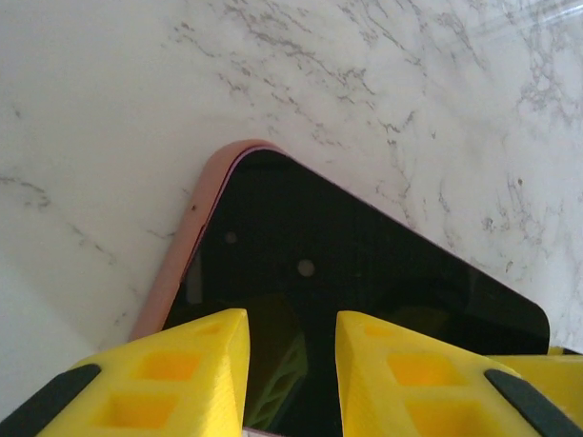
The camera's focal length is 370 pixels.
Operator: Say how far pixel [478, 129] is from the phone @ [367, 264]. Round it. Answer in a sentence.
Robot: The Euclidean distance from pixel [478, 129] to the phone @ [367, 264] measures 0.16 metres.
Operator: I'm trying to figure out if pixel [210, 228] or pixel [480, 100] is closer to the camera. Which? Answer in a sentence.
Robot: In the depth comparison of pixel [210, 228] and pixel [480, 100], the closer one is pixel [210, 228].
Operator: For this image, determine the depth of the phone @ [367, 264]. Round it. Answer in a sentence.
Robot: In this image, the depth of the phone @ [367, 264] is roughly 0.12 metres.
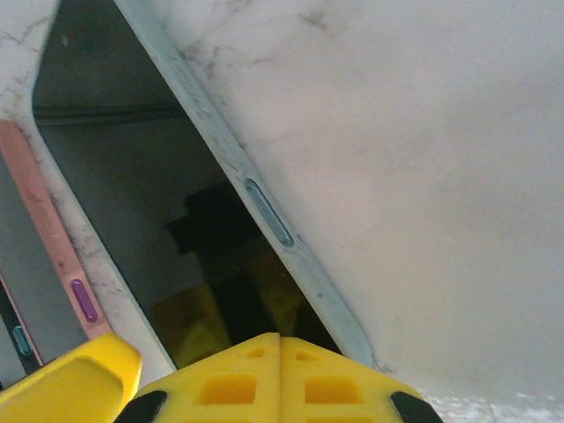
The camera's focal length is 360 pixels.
Operator: Say how far the screen @ [142, 177] is from pixel [83, 289]. Round it. Answer in a sentence.
Robot: The Euclidean distance from the screen @ [142, 177] to pixel [83, 289] measures 0.08 metres.
Operator: I'm trying to figure out if pixel [83, 289] or the screen @ [142, 177] is closer to the camera. Which? Answer in a sentence.
Robot: In the depth comparison of pixel [83, 289] and the screen @ [142, 177], the closer one is the screen @ [142, 177].
Operator: For this image, determine the depth of pixel [348, 179]. Round it. Answer in a sentence.
Robot: In this image, the depth of pixel [348, 179] is roughly 0.09 metres.
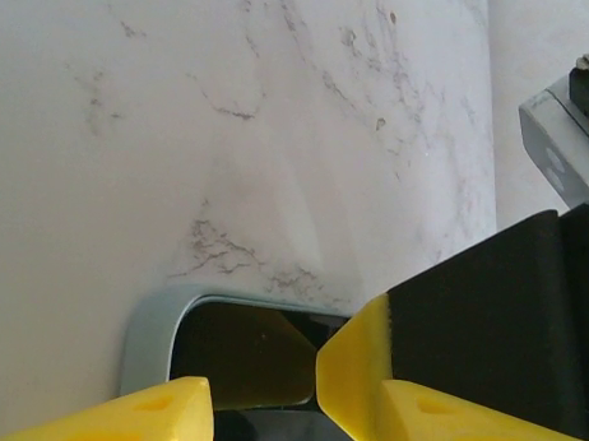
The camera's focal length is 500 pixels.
Operator: Say how far pixel [564, 282] is from pixel [506, 12]. Round it. Answer in a sentence.
Robot: The Euclidean distance from pixel [564, 282] to pixel [506, 12] measures 0.65 metres.
Operator: I'm trying to figure out if pixel [195, 258] or pixel [564, 282] is closer to the camera. Which? Answer in a sentence.
Robot: In the depth comparison of pixel [195, 258] and pixel [564, 282], the closer one is pixel [564, 282].
Operator: For this image, determine the depth of pixel [329, 388]. Round it. Answer in a sentence.
Robot: In this image, the depth of pixel [329, 388] is roughly 0.12 metres.
